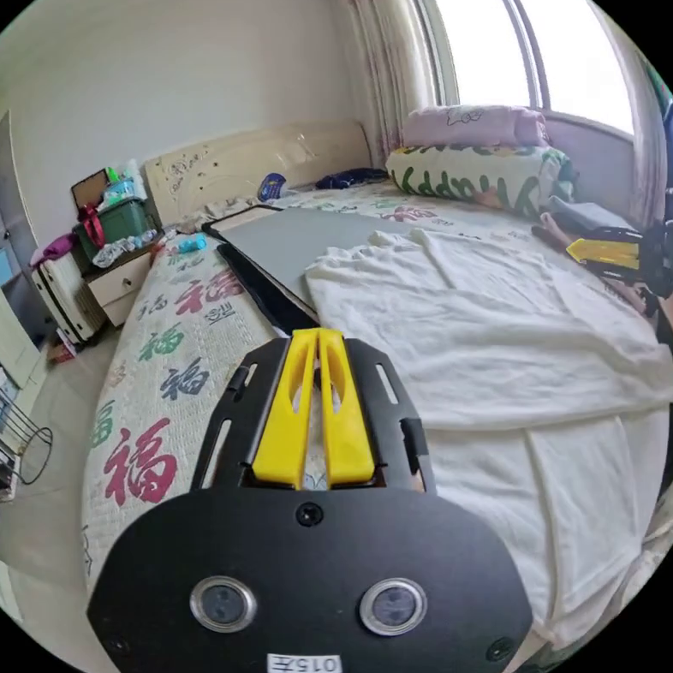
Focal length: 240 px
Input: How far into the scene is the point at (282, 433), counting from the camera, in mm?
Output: 71 mm, roughly.
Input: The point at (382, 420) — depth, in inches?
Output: 3.0 in from the camera.
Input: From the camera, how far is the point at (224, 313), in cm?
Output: Somewhere near 51.4 cm.
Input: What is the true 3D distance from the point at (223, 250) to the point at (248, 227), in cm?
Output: About 35.7 cm.
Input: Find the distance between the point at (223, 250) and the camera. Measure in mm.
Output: Depth: 919 mm.
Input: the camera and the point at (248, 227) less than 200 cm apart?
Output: Yes
